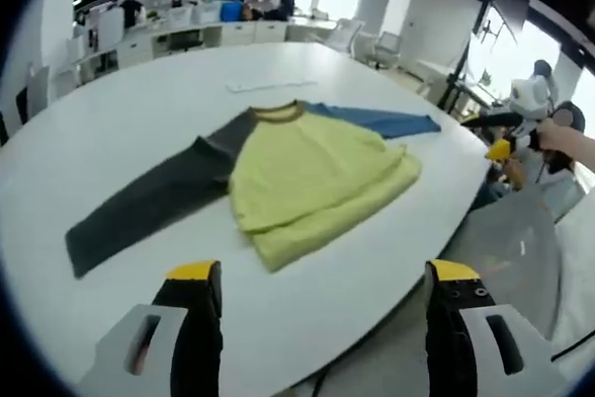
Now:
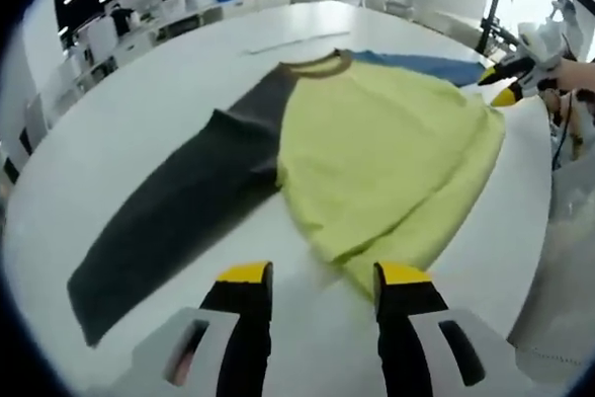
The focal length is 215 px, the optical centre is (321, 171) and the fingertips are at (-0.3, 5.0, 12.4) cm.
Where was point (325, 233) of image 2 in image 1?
[245, 220]
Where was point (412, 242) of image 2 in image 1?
[296, 234]
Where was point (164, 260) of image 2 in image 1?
[149, 225]
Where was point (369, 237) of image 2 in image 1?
[269, 225]
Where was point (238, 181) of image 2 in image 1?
[205, 183]
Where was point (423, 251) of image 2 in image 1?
[301, 240]
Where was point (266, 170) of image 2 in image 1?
[222, 181]
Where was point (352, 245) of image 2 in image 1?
[259, 228]
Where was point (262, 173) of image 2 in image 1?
[220, 182]
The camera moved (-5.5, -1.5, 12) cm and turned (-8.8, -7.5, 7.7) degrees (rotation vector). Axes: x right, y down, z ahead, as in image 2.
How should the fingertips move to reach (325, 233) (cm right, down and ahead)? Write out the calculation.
In image 1: (245, 220)
Lens distortion: too large to triangulate
Estimated depth: about 15.2 cm
Right of the camera = (x - centre x) * depth / focal length = (325 - 321) * 15.2 / 215 = 0.3 cm
Down from the camera = (y - centre y) * depth / focal length = (233 - 171) * 15.2 / 215 = 4.4 cm
Offset = (right, down, depth) - fingertips = (0.3, 4.4, 15.2) - (-0.3, 5.0, 12.4) = (0.6, -0.6, 2.8) cm
Between the fingers? no
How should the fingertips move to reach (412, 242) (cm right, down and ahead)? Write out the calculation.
In image 1: (296, 234)
Lens distortion: too large to triangulate
Estimated depth: about 14.2 cm
Right of the camera: about 6.7 cm
Down from the camera: about 5.2 cm
Offset = (right, down, depth) - fingertips = (6.7, 5.2, 14.2) - (-0.3, 5.0, 12.4) = (7.0, 0.2, 1.8) cm
Between the fingers? no
